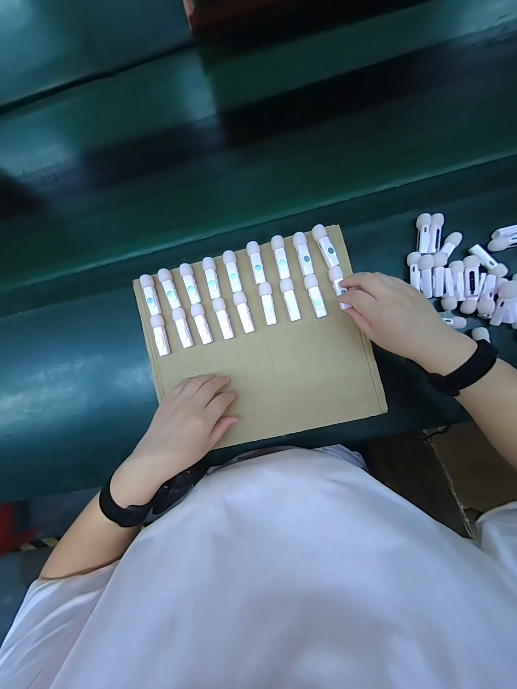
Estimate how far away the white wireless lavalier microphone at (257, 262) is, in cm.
35.6
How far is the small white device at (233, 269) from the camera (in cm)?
35.9
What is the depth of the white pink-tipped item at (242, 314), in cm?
35.7
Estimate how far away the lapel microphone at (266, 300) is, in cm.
35.3
